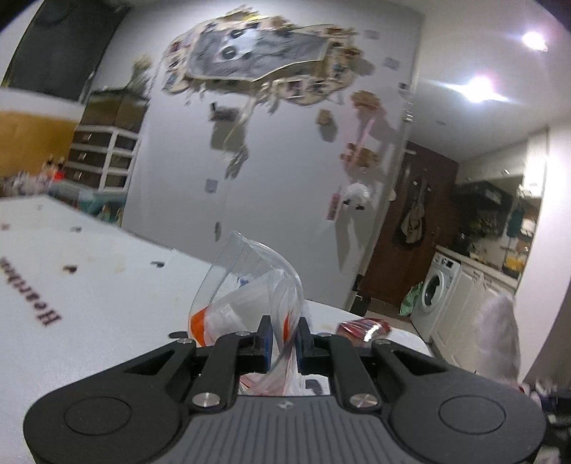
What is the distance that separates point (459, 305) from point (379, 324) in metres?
1.938

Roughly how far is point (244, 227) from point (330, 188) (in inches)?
14.43

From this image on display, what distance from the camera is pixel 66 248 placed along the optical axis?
1.247 ft

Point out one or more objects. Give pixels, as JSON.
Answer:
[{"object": "clear wrapper", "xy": [250, 285]}]

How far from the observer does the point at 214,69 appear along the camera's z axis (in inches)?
36.12

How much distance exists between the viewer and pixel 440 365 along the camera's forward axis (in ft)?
0.224

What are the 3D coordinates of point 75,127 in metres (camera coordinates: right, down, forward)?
(-1.026, -0.651, 0.880)

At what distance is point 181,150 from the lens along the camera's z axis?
1038 mm

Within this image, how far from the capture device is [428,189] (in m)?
2.707

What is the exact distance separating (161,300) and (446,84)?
1946 mm

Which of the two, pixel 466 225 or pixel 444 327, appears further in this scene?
pixel 466 225

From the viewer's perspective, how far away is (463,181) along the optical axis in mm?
2373

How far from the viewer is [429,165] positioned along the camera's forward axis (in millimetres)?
2655

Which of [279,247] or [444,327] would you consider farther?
[444,327]

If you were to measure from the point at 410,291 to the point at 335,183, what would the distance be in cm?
230.3

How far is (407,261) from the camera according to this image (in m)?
2.898

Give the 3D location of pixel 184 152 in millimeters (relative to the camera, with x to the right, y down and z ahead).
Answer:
(-435, -470, 1037)

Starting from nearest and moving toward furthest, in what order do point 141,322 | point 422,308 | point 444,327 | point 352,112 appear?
point 141,322, point 352,112, point 444,327, point 422,308
